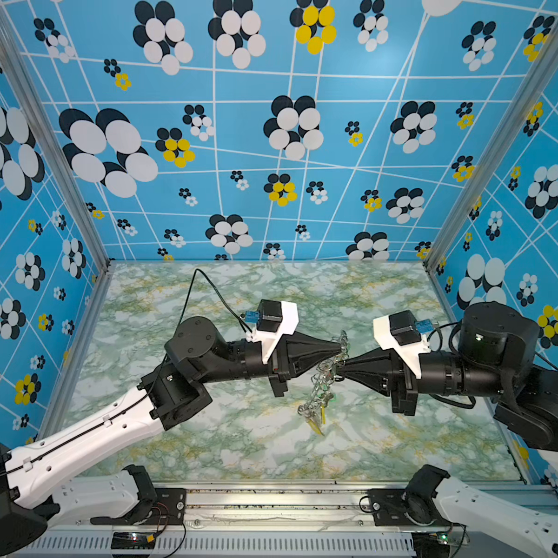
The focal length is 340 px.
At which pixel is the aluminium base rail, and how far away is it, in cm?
(226, 522), 73.3 cm
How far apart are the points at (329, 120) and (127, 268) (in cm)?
80.2
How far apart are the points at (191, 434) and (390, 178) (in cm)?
90.2
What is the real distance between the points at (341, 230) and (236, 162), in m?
0.422
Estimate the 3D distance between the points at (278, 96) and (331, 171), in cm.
26.4
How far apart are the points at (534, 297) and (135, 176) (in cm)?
109.4
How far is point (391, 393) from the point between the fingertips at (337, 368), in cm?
8.0
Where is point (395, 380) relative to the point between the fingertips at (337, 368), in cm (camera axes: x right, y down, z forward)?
6.3, 0.5, -4.9
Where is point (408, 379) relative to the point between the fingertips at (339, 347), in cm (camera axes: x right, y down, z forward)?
7.8, 3.4, -4.1
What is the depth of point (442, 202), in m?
1.069
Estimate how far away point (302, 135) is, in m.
0.921
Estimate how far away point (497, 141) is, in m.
0.893
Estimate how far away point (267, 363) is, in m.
0.455
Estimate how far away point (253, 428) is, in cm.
86.4
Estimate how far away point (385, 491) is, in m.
0.764
